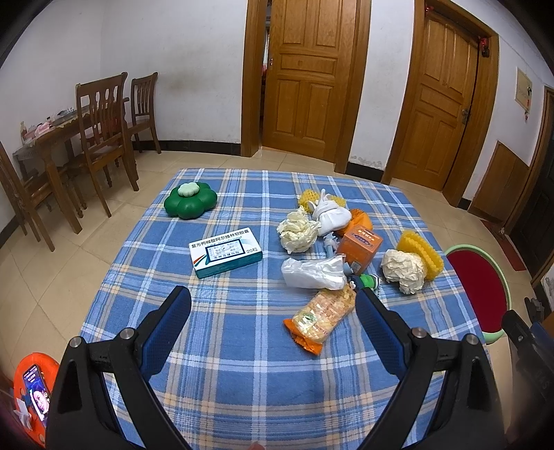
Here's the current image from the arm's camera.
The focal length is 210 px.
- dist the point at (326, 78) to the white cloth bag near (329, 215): 181 cm.
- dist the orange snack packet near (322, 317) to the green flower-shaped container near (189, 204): 26 cm.
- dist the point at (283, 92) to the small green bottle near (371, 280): 202 cm.
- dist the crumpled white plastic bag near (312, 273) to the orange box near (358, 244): 7 cm.
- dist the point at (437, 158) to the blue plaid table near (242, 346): 240 cm.
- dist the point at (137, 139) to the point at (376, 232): 263 cm.
